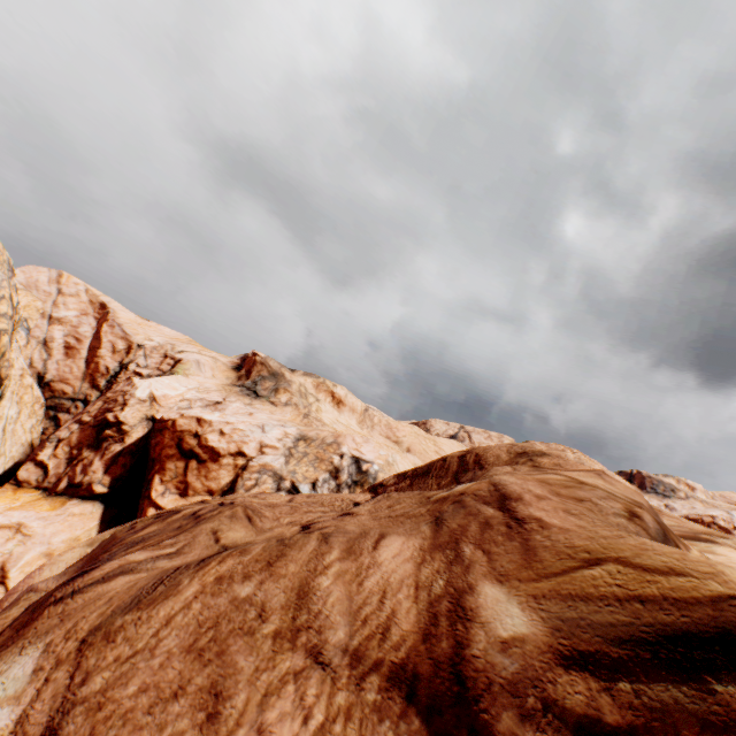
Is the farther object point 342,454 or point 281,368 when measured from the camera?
point 281,368

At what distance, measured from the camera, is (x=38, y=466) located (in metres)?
25.6

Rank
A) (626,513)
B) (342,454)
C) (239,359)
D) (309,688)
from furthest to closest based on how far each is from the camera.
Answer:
(239,359) > (342,454) > (626,513) > (309,688)

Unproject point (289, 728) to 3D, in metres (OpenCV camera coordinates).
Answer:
(-0.86, 3.96, 4.04)

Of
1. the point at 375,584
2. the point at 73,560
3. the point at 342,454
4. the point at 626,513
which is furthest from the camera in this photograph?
the point at 342,454

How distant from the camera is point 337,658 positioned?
462 cm

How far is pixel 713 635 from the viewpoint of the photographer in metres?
4.17

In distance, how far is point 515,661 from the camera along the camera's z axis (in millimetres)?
4250

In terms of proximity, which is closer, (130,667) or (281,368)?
(130,667)

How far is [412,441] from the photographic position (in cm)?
4319

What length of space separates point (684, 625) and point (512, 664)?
6.87 feet

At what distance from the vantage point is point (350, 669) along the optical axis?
4531 mm

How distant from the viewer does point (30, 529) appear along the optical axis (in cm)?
2183

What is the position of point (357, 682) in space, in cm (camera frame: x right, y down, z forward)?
(-13, 380, 445)

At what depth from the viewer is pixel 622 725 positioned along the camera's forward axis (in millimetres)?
3770

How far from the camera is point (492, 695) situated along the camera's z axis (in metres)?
4.07

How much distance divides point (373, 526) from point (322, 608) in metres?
2.70

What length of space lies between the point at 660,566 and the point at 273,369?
37532 mm

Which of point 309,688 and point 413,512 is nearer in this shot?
point 309,688

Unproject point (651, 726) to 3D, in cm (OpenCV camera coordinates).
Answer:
(287, 362, 372)

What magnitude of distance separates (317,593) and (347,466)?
21516 millimetres

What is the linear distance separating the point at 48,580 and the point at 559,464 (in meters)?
14.8

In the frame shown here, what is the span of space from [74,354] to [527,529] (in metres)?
42.4
